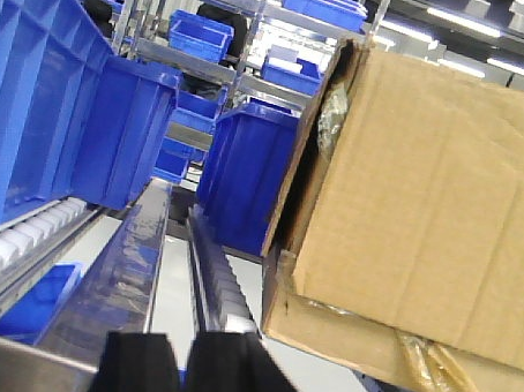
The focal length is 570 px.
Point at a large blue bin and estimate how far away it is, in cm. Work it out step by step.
Location: (133, 104)
Opposite edges: (101, 204), (146, 65)
Apparent size = √((146 − 101)² + (204 − 65)²) = 146 px
Actual size ≈ 16.9 cm
Depth = focal length × actual size / apparent size = 570 × 16.9 / 146 = 66.0 cm
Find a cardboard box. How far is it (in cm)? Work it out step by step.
Location: (416, 232)
Opposite edges: (394, 383), (483, 83)
Apparent size = √((483 − 394)² + (383 − 83)²) = 313 px
Actual size ≈ 19.0 cm
Depth = focal length × actual size / apparent size = 570 × 19.0 / 313 = 34.6 cm
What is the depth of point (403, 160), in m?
0.343
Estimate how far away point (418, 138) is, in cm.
34.2
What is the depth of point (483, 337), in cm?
34.8
